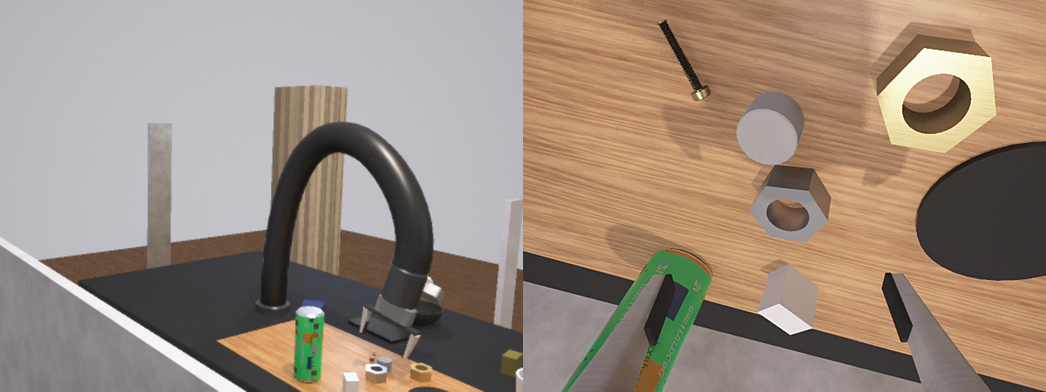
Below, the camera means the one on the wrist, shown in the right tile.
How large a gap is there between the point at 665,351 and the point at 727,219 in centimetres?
9.2

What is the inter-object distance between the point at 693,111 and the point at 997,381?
0.335 m

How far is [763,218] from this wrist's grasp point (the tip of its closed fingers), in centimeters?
5.2

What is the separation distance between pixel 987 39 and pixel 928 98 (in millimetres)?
29

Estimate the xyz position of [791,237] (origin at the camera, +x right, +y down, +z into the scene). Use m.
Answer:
(0.004, 0.025, 0.185)

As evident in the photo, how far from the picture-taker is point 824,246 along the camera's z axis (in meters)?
0.214

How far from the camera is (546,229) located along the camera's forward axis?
272 mm

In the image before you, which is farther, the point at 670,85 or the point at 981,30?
the point at 670,85

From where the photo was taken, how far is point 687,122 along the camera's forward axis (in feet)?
0.569

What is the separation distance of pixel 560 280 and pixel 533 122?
0.204 meters

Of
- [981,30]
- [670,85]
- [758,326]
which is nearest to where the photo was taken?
[981,30]

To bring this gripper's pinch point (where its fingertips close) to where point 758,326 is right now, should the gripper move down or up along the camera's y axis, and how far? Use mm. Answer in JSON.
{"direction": "down", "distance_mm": 92}

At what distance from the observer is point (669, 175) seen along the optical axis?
0.661 ft

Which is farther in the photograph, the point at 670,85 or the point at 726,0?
the point at 670,85

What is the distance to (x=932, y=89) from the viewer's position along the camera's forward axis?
13.7 cm

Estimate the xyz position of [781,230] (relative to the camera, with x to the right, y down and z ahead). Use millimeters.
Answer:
(-2, 20, 183)

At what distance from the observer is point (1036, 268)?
0.183 meters

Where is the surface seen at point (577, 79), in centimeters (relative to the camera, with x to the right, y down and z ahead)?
(-11.2, -6.3, 17.0)

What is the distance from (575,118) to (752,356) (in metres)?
0.550

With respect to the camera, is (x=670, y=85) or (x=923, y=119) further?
(x=670, y=85)

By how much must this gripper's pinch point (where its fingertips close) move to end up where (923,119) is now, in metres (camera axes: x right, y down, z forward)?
(0.063, -0.070, 0.006)

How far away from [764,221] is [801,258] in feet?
0.201

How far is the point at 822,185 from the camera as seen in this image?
0.590 ft

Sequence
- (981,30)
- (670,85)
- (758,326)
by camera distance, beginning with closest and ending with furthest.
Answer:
1. (981,30)
2. (670,85)
3. (758,326)

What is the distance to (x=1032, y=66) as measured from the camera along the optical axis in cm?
12.4

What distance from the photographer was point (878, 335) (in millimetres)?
272

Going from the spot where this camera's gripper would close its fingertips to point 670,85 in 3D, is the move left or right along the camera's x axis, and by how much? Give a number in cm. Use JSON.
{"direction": "left", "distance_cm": 5.6}
